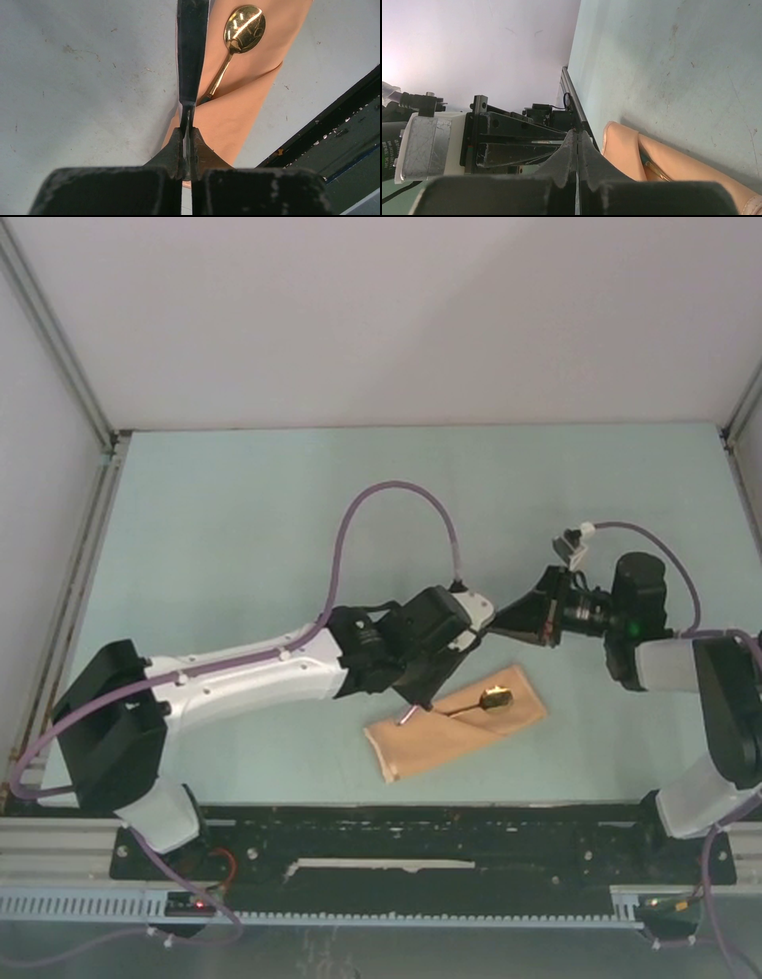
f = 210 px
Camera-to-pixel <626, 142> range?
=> Approximately 296 millimeters
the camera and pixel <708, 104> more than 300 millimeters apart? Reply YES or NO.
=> NO
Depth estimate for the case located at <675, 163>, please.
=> Approximately 216 millimeters
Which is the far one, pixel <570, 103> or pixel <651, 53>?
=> Pixel <570, 103>
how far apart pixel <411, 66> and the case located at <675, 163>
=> Approximately 903 millimeters
